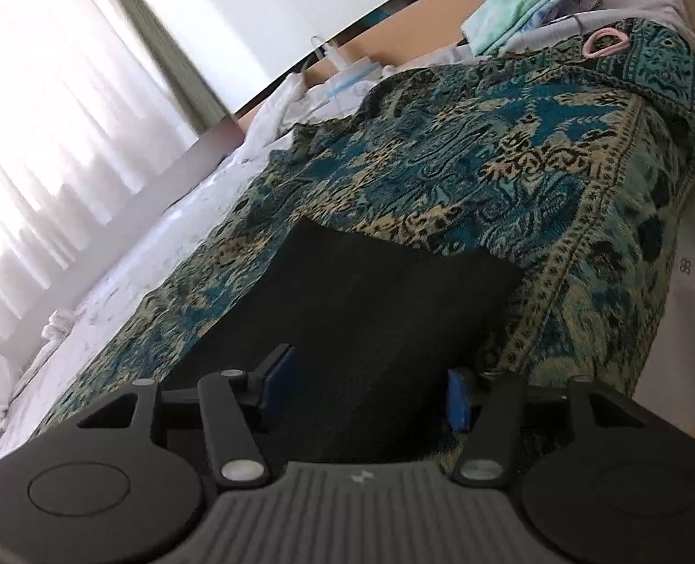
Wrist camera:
[request] Report the point-to-point distance between the spot at pixel [553, 325] and the bedspread located at [479, 153]. (in inches) Return JSON.
[reply] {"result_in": 6.1}
